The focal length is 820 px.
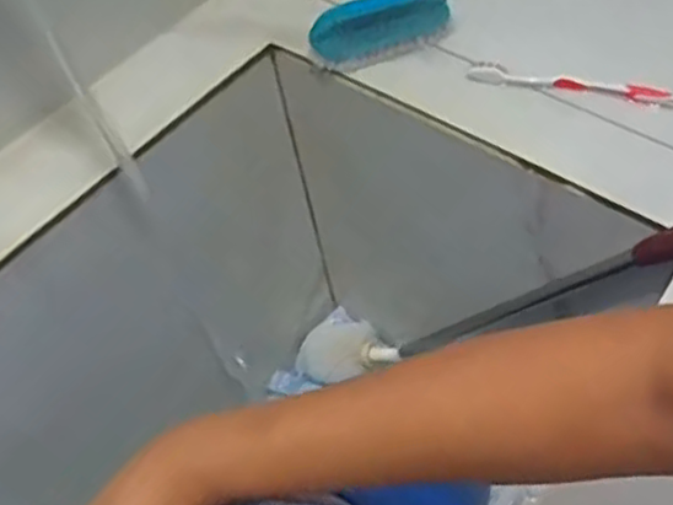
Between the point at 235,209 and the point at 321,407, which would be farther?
the point at 235,209

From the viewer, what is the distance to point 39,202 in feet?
2.167

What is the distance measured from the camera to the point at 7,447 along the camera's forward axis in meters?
0.668

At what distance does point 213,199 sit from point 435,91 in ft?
1.193

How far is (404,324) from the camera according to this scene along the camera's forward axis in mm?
983

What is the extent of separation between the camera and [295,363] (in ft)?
3.226

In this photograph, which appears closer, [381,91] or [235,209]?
[381,91]

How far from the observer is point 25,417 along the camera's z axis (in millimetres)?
672

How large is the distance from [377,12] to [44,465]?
0.437 meters

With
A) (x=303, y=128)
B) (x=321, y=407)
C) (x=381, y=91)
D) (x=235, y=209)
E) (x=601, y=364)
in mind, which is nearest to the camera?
(x=601, y=364)

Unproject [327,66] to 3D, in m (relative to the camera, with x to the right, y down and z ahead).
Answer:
(-0.005, -0.156, 0.703)

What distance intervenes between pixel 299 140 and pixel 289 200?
0.433 ft

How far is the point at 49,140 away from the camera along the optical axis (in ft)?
2.225

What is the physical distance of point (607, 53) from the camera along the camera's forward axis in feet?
2.937

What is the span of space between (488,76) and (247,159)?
0.356 metres

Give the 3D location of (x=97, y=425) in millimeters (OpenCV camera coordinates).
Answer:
(-178, 133, 689)

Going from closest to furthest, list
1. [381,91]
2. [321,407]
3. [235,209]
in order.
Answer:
[321,407], [381,91], [235,209]

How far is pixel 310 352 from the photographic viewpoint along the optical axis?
974 mm

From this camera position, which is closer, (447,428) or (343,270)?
(447,428)

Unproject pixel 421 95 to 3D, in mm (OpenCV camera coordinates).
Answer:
(71, -129, 670)

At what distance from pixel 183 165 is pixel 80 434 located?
34.3cm

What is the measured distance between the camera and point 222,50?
775 millimetres

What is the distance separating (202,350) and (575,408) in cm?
43.8
